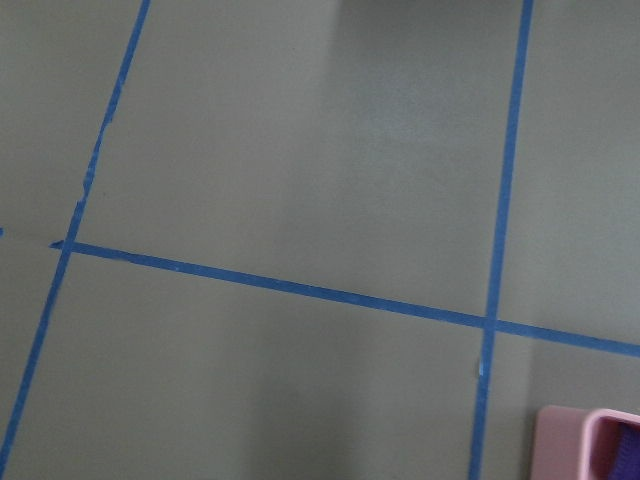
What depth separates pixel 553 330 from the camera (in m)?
0.40

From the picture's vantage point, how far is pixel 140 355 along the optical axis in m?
0.42

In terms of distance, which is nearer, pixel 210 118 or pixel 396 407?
pixel 396 407

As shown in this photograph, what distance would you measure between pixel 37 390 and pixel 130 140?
0.820 ft

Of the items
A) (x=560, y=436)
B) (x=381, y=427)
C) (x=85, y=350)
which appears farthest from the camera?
(x=85, y=350)

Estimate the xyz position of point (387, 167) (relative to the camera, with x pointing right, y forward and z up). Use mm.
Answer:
(63, 440, 68)

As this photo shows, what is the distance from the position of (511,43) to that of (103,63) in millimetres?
419

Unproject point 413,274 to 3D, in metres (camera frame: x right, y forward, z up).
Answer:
(0.083, 0.417, -0.032)

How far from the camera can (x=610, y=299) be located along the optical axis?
1.315 ft

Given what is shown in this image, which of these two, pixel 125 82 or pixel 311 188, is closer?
pixel 311 188

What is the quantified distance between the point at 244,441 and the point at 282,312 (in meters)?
0.11

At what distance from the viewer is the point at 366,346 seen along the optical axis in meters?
0.41

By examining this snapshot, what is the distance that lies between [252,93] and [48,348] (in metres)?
0.31

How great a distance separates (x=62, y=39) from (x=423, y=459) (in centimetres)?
55.1

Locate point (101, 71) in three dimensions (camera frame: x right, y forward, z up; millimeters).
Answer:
(-230, 484, 175)

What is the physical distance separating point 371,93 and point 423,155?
82 mm

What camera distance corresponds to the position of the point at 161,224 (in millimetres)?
444

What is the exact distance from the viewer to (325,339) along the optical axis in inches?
16.17

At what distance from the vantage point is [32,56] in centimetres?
49.5

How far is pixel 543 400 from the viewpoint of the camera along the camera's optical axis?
38.7 centimetres

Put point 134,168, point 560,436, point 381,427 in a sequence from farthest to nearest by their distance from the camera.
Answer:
point 134,168
point 381,427
point 560,436

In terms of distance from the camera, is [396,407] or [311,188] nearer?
[396,407]

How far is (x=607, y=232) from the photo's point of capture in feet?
1.35
